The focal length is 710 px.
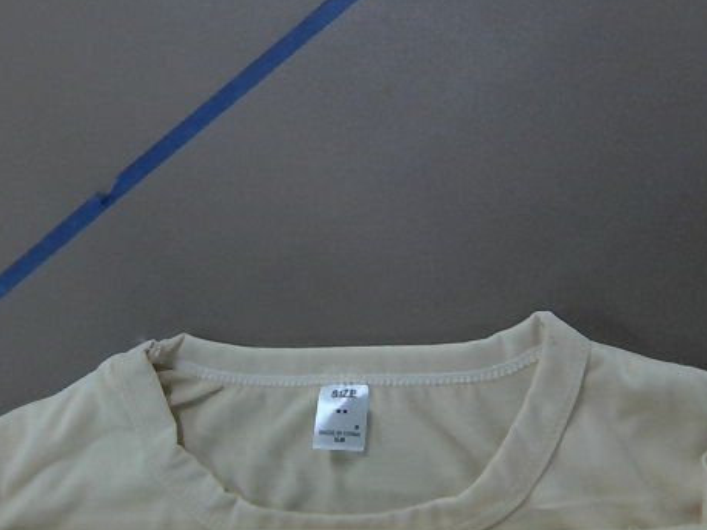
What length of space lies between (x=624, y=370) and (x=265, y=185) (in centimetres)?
16.9

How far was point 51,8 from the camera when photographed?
0.368 meters

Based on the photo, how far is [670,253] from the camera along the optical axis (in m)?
0.267

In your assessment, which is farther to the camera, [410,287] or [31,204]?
[31,204]

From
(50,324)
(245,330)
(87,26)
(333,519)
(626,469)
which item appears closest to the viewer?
(626,469)

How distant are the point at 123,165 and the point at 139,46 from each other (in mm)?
60

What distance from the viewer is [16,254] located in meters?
0.348

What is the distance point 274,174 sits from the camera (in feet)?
1.046

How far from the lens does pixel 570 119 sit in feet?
0.940

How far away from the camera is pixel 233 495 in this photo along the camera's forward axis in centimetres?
30.0

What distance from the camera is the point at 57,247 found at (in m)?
0.342

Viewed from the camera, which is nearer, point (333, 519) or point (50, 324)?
point (333, 519)

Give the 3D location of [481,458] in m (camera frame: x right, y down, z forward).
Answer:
(0.049, 0.075, 0.275)

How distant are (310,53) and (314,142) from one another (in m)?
0.043

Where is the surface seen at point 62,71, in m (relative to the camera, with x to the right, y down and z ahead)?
(-0.143, -0.095, 0.359)

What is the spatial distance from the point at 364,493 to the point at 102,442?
114 mm

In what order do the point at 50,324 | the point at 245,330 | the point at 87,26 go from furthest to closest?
the point at 87,26 → the point at 50,324 → the point at 245,330

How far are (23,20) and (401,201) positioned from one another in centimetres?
22.2

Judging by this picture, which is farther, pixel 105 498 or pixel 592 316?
pixel 105 498

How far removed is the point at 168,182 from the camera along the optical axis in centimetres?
33.2

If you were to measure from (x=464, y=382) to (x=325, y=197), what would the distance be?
99 mm

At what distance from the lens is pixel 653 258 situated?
26.9 cm

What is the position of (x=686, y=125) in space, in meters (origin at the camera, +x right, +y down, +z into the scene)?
(0.132, -0.055, 0.273)
